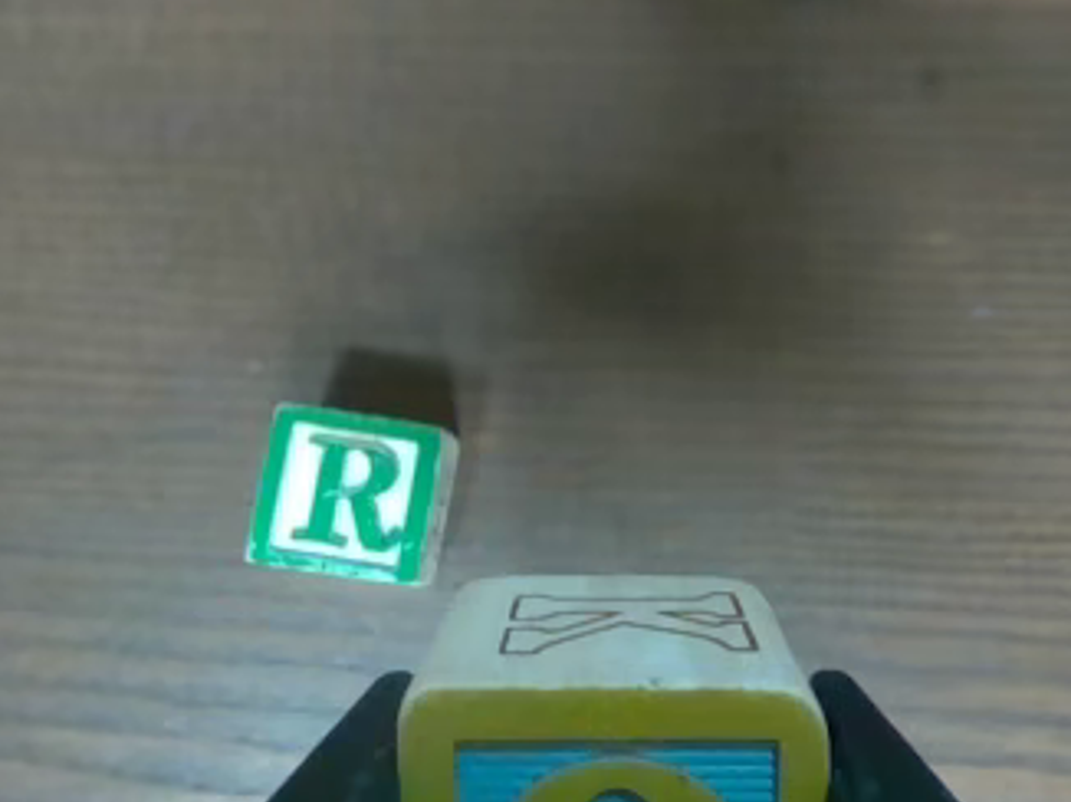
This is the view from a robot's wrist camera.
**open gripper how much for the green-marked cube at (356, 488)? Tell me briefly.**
Roughly 1.3 inches.

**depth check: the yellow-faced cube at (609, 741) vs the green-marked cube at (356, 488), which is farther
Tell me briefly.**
My answer is the green-marked cube.

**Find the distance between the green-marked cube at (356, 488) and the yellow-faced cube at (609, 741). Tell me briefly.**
~4.7 inches

